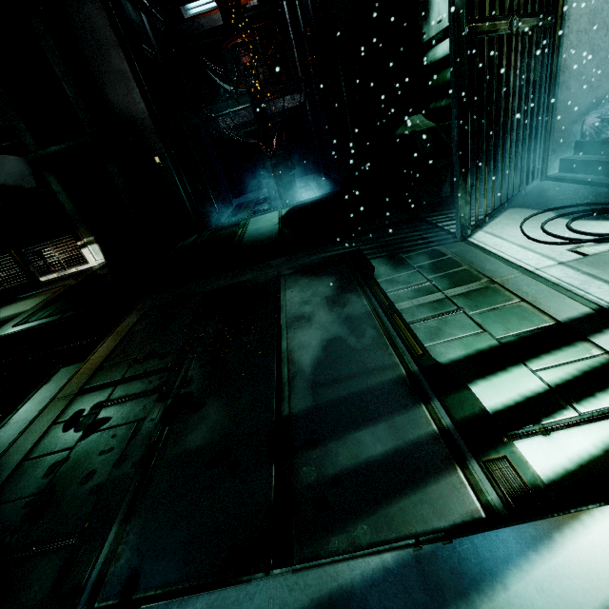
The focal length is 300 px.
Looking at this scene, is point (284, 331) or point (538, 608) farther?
point (284, 331)

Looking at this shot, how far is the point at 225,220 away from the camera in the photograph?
7.99m

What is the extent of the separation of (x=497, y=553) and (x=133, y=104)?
25.3 ft

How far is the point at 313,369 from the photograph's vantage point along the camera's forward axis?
1.76m

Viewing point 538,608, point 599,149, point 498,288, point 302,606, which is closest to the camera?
point 538,608

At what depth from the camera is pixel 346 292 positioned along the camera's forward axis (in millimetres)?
2473

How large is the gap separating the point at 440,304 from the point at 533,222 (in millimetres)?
1525

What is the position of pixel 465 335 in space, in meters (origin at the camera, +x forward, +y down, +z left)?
(1.69, 0.17, -0.89)

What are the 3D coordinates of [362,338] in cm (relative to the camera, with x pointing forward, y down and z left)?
(190, 21, -36)

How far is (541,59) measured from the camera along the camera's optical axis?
3.06 meters

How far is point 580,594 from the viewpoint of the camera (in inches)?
30.3

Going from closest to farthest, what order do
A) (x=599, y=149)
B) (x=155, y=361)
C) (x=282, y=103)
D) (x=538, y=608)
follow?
(x=538, y=608) < (x=155, y=361) < (x=599, y=149) < (x=282, y=103)

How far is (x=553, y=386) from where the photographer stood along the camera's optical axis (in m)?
1.28

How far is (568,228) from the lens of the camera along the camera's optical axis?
2.39m

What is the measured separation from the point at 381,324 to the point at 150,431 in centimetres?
149

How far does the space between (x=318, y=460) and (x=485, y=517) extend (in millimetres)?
598

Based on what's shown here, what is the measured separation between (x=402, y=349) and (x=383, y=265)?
1233mm

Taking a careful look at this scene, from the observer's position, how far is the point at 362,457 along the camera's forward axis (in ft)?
4.02

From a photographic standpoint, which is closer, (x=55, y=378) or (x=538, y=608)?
(x=538, y=608)

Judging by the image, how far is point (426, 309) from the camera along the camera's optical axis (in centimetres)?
200

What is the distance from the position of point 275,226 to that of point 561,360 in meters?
4.48

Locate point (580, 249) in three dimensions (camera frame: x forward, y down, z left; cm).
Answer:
(212, -38, -193)

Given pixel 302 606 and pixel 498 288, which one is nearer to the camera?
pixel 302 606
